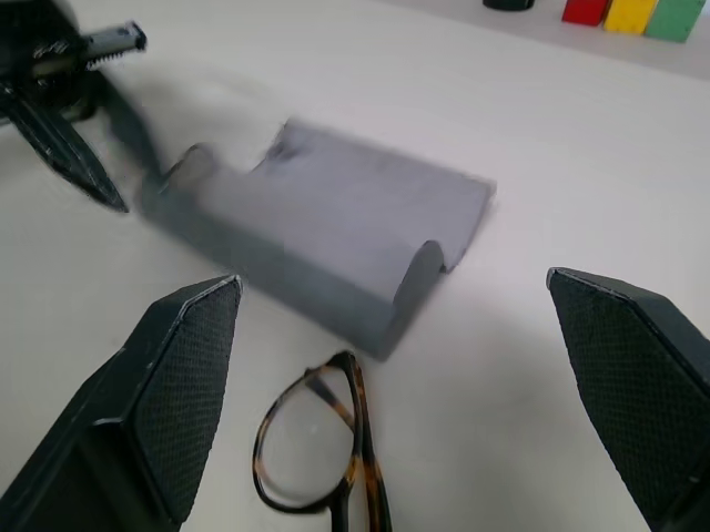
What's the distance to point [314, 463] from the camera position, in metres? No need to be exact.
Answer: 0.16 m.
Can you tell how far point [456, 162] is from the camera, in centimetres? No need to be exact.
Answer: 29 cm.
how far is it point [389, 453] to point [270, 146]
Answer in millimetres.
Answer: 222 mm.
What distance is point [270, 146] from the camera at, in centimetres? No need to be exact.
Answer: 31 cm.
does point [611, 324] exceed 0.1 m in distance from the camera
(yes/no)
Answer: No.
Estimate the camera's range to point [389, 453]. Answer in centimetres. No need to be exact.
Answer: 16 cm.
